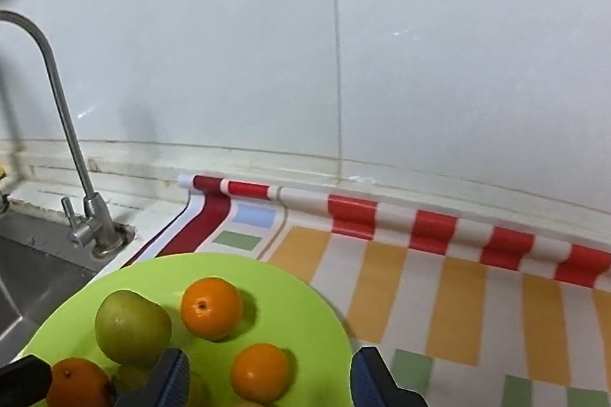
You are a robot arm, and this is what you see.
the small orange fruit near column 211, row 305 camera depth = 9.8 inches
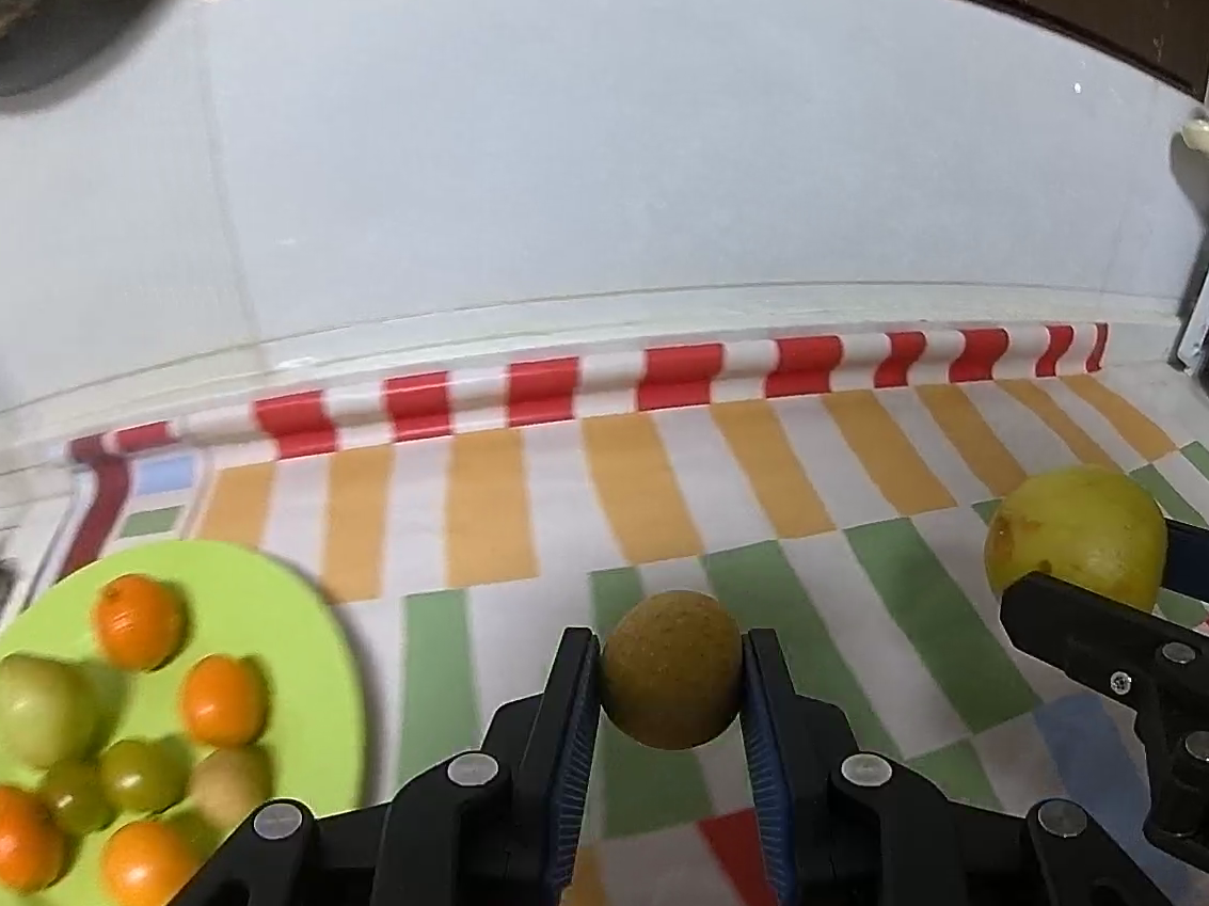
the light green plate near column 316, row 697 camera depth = 7.7 inches
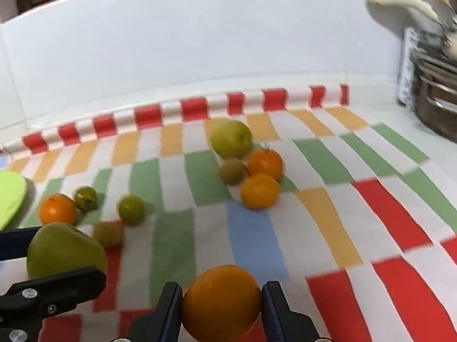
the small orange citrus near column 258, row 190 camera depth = 10.8 inches
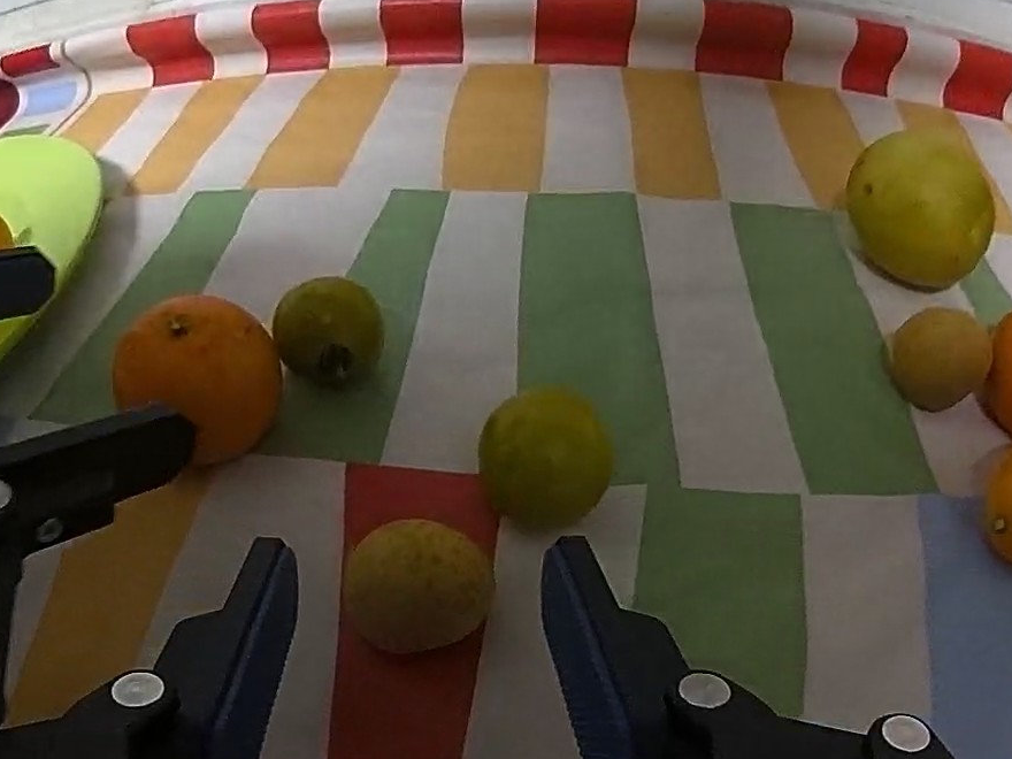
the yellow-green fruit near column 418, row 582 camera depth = 4.8 inches
